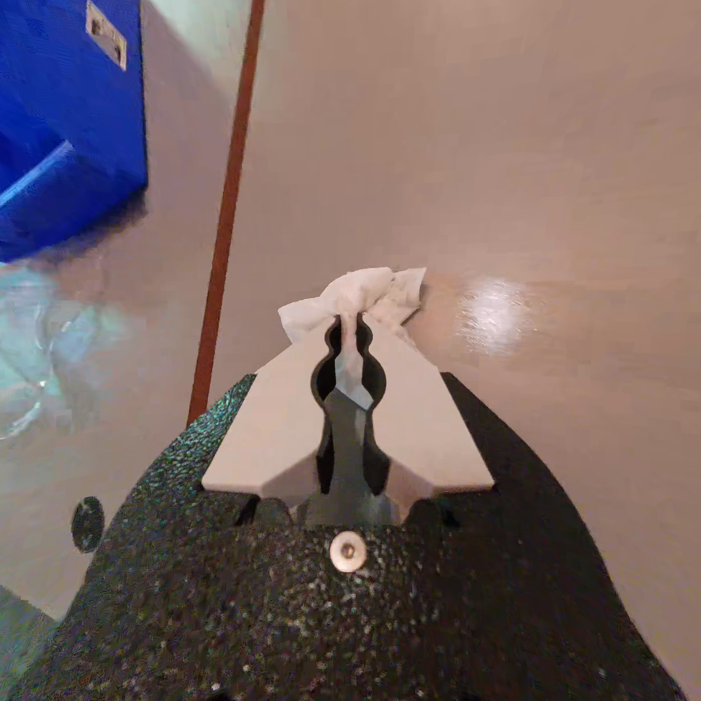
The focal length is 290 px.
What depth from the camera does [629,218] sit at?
0.12m

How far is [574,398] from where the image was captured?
0.389 feet

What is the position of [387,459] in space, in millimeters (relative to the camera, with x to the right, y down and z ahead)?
(9, 26, 70)

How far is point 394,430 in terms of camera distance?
77mm

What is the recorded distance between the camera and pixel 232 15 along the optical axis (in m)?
0.24

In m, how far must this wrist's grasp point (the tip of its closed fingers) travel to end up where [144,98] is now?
0.31

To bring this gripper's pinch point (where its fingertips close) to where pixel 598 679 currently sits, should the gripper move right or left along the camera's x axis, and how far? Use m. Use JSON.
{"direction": "right", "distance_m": 0.032}

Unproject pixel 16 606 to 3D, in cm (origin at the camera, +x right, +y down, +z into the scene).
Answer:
(-24.5, 18.8, 21.6)

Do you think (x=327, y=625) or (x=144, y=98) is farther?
(x=144, y=98)

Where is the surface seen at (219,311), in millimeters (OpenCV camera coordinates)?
(-86, -25, 193)

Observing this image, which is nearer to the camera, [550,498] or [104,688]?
[104,688]

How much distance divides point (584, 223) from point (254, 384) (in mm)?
151

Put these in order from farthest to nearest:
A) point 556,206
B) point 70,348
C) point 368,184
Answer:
point 70,348 → point 368,184 → point 556,206

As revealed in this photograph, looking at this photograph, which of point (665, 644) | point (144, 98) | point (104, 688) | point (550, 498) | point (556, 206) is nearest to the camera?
point (104, 688)

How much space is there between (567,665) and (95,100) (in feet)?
1.21

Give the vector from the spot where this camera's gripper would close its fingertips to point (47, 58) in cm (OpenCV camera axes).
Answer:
(-20.4, -18.2, 4.5)

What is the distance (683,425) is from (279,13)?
0.35 m

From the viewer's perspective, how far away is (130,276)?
233 mm

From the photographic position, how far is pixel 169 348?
0.20 metres

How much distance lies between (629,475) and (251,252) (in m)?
0.22

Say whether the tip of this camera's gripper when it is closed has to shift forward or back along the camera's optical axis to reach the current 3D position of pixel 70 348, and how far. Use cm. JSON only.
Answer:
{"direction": "forward", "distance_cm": 9.1}

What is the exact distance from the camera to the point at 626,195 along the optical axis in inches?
4.87

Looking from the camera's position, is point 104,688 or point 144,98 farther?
point 144,98

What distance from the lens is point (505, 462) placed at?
6.9 cm

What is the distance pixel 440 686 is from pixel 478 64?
0.778ft

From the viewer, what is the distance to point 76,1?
231 millimetres

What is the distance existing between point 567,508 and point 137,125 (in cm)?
37.3
